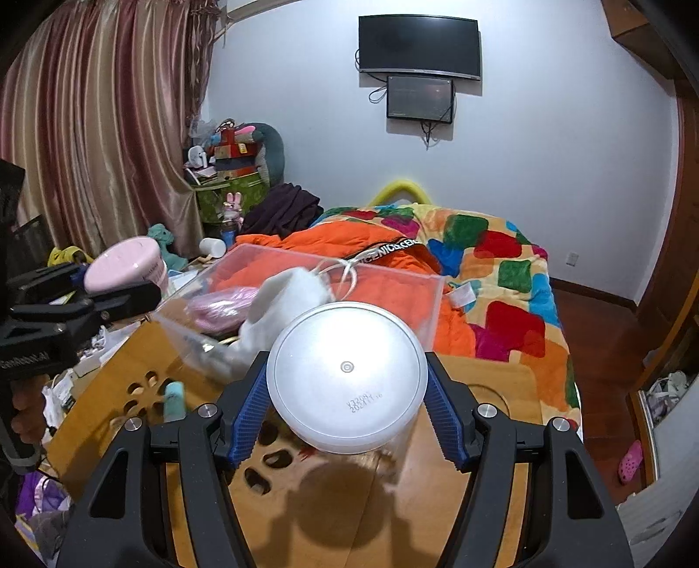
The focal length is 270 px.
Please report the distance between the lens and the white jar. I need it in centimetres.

9.6 centimetres

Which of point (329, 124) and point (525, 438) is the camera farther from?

point (329, 124)

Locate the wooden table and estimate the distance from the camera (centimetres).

(494, 393), 23.0 centimetres

